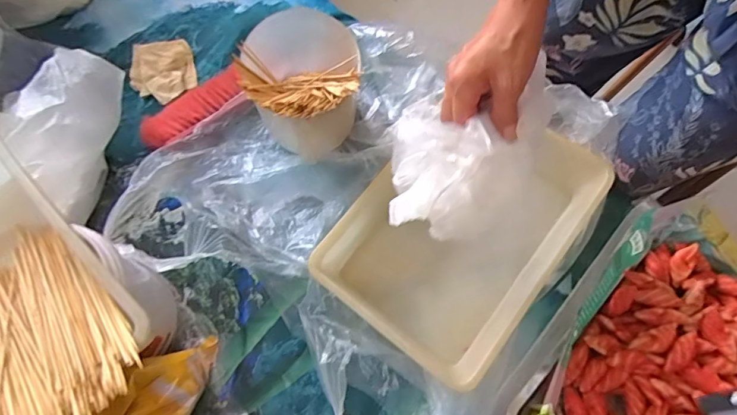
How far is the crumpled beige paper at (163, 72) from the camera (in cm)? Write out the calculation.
Edges: (129, 72), (196, 72)
Physical size ~ 12.4 cm
Size in pixels = 196 - 129 = 67 px
Focal length ~ 440 px
Distance from the camera = focal length * physical size / size in pixels = 440 * 12.4 / 67 = 81.4 cm
